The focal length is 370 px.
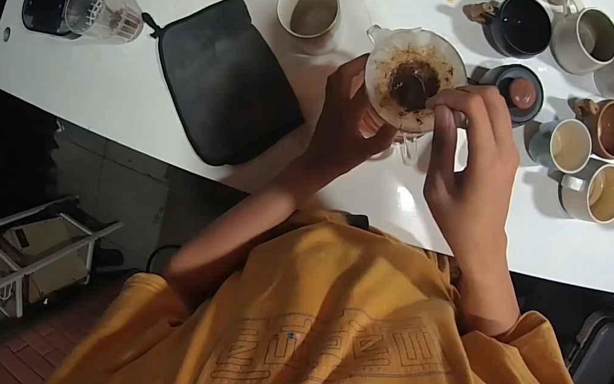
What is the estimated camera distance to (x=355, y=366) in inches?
9.34

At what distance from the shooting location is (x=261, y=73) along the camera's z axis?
488mm

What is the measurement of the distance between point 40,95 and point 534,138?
2.807ft

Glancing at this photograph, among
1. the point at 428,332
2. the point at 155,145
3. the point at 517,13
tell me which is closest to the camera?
the point at 428,332

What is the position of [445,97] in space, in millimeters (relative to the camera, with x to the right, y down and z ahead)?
(100, -65, 247)

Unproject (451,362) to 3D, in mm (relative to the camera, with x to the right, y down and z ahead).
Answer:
(108, 133, 247)

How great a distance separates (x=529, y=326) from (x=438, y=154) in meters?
0.24

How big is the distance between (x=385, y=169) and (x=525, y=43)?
257mm

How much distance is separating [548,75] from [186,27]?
0.55 meters

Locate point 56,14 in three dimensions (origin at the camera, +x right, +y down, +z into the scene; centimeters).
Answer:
(-44.6, -29.3, 48.8)

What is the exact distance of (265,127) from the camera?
19.62 inches

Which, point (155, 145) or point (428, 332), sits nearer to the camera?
point (428, 332)

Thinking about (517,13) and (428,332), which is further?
(517,13)

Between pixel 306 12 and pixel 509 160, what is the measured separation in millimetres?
348

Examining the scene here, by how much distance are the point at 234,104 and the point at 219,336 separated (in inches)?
13.15

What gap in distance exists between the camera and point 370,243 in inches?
15.92

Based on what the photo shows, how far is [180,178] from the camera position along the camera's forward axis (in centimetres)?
151.4

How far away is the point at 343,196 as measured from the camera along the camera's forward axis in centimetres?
50.3

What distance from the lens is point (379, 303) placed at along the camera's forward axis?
320mm

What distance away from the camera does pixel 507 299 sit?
32.8 cm

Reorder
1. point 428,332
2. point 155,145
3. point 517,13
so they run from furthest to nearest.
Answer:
point 155,145 → point 517,13 → point 428,332

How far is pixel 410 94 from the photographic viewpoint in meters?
0.35
